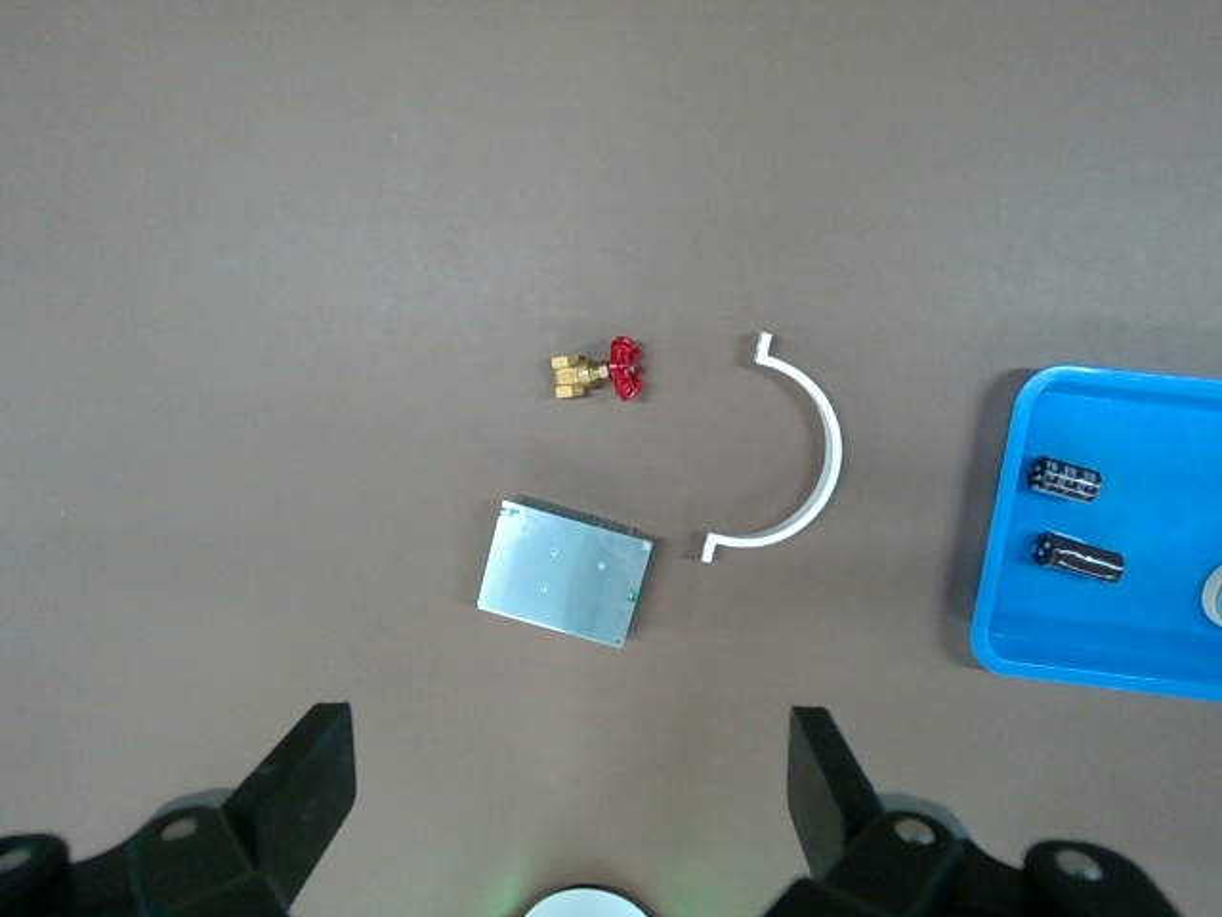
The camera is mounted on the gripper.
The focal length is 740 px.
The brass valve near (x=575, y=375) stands 2.6 cm high.
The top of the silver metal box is 3.7 cm above the table.
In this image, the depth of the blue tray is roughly 61.5 cm.
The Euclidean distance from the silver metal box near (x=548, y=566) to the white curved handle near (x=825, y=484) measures 24.2 cm.
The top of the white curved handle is 2.6 cm above the table.
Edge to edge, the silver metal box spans 13.2 cm.
